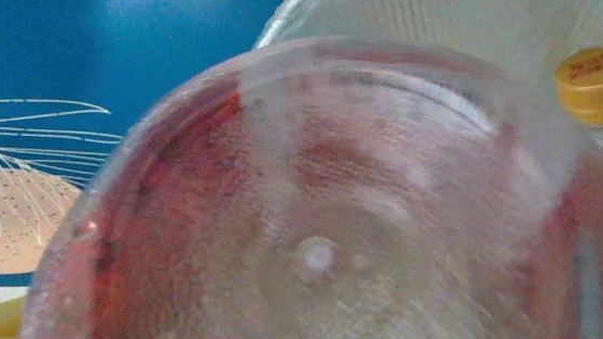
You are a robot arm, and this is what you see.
Operator: For alignment with the yellow cap at column 602, row 84, would you move the gripper left or right?
Robot: right
Operator: Given the gripper's current pointing direction, how far ahead of the fingertips is the yellow cap at column 602, row 84?
Robot: 76 millimeters
